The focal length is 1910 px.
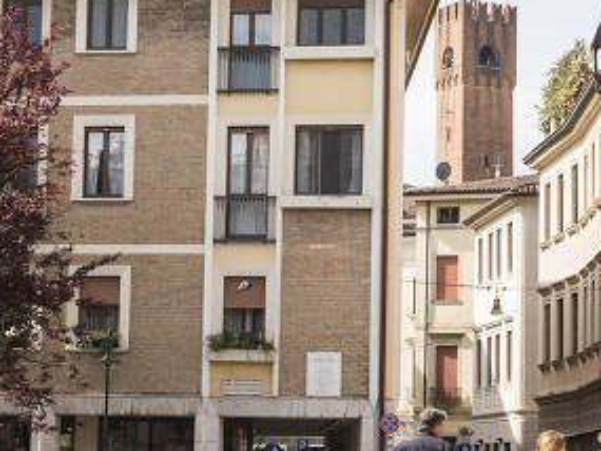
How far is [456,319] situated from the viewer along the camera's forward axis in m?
78.3

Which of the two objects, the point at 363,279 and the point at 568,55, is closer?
the point at 363,279

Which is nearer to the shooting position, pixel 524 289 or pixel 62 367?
pixel 62 367

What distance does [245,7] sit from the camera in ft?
129

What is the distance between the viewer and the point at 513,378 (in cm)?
6744

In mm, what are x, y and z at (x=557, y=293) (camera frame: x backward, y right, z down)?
(-55835, 7546, 2010)

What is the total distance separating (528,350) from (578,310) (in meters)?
14.4

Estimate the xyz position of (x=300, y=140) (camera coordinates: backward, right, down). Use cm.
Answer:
(-3850, 0, -173)

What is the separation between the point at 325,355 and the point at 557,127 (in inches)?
835

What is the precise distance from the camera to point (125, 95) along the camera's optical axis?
39222 mm

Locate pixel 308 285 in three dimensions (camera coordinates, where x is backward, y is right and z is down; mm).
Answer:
(-37878, 168, 1194)

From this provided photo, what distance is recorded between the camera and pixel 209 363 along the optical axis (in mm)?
37933

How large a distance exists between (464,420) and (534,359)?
12.7 meters

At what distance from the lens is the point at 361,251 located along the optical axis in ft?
124

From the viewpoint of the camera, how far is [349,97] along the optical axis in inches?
1512

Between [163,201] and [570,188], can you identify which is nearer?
[163,201]

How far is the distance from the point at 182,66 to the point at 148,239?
3.67 m

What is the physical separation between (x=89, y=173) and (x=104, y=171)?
320 millimetres

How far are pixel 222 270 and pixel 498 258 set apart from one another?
34.0 m

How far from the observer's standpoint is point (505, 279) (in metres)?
69.2

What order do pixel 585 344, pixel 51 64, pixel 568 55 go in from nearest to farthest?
pixel 51 64, pixel 585 344, pixel 568 55

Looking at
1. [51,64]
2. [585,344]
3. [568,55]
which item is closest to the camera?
[51,64]

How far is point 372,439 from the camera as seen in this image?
3703cm
